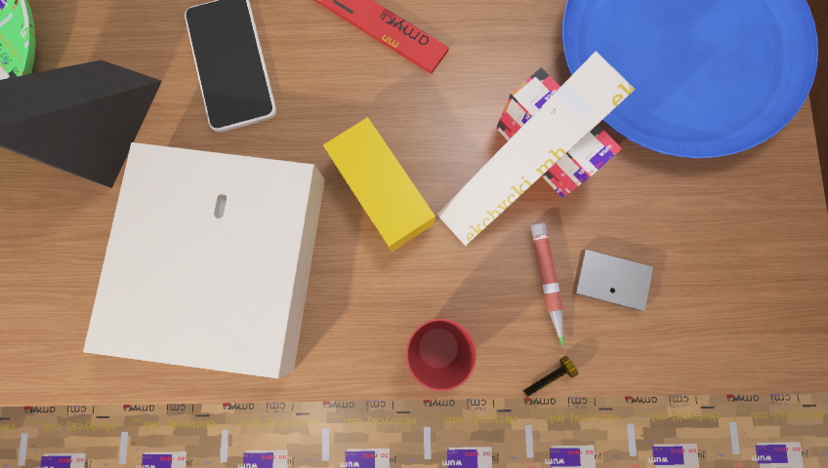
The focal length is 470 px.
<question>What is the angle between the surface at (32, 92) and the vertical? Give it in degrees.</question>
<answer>39°</answer>
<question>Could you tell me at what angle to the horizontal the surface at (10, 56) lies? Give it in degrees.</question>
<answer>0°</answer>
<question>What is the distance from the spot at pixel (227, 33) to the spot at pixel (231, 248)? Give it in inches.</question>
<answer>9.2 inches</answer>
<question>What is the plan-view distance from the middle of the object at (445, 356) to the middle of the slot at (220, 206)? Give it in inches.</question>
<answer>9.1 inches</answer>
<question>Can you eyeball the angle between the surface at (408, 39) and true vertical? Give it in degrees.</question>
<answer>90°</answer>
